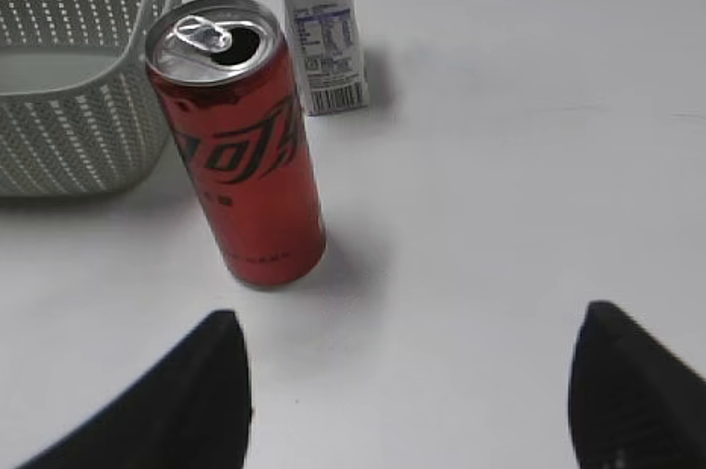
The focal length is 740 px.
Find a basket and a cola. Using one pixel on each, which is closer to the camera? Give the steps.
Basket: at (53, 120), depth ≈ 35.8 cm
Cola: at (241, 158), depth ≈ 30.7 cm
Depths: 30.7 < 35.8
Answer: cola
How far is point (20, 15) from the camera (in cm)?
49.0
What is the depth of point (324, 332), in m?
0.362
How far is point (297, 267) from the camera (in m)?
0.375
